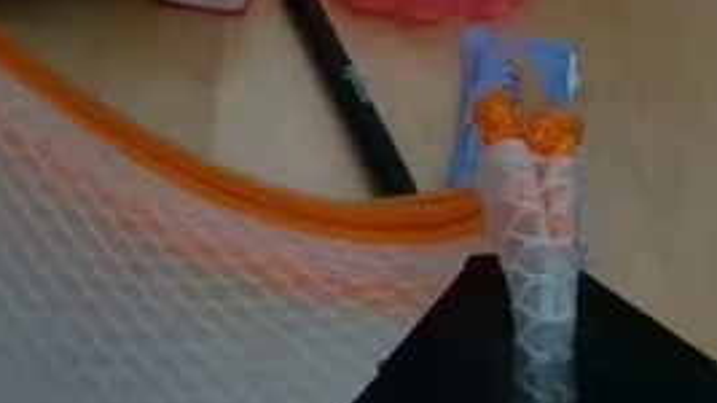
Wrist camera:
Operator: Please tell me the depth of the surface at <390, 385> as seen from the camera. Measure in centimeters. Leave out the unit.
Robot: 7.1
Operator: Please compute the straight-line distance between the surface at <678, 227> and the surface at <9, 398>. Measure in centimeters. Leave out the unit.
Robot: 18.9
Operator: The surface at <17, 253> is how far from the surface at <146, 68> (centimeters)? Leave out the unit.
Robot: 12.2
